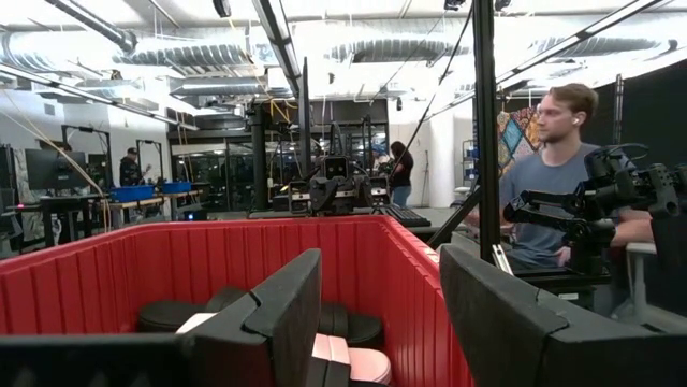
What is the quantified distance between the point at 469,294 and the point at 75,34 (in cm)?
535.3

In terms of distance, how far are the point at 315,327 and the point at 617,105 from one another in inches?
133.71

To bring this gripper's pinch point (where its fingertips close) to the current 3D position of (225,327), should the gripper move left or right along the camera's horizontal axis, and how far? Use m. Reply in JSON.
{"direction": "left", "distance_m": 0.031}

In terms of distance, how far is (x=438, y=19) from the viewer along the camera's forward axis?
4.212 metres

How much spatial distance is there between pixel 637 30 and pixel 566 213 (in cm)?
463.8

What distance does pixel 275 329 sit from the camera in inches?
2.39

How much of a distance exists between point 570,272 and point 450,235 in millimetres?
311

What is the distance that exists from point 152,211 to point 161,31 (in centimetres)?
245.7

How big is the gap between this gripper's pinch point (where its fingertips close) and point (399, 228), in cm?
36.0

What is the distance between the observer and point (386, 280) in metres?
0.498

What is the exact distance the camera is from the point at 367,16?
420.0 cm

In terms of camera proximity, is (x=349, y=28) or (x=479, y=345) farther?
(x=349, y=28)

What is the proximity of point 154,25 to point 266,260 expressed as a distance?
14.740ft

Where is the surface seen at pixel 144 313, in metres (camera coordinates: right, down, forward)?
(-0.316, 0.181, 0.539)

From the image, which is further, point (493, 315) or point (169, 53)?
point (169, 53)

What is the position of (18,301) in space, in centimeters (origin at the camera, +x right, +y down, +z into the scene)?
(-32.8, 10.4, 34.5)

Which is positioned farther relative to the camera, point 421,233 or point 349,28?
point 349,28

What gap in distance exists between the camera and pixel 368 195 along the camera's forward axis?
2.004 ft

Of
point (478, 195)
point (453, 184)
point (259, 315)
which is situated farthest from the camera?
point (453, 184)

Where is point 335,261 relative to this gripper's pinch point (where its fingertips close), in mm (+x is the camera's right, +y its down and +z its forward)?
(-29, 92, 492)

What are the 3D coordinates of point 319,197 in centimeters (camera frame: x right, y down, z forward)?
(-4.6, 0.0, 60.0)

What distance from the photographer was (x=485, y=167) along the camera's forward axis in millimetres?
766

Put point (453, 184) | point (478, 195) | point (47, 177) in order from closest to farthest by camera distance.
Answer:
point (478, 195) → point (47, 177) → point (453, 184)

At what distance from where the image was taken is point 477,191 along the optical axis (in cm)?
77.6

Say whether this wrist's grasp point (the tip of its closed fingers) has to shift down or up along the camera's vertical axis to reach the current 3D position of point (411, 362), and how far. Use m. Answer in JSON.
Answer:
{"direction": "down", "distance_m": 0.139}

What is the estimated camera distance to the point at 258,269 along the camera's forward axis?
0.601m

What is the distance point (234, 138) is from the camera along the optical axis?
6097 mm
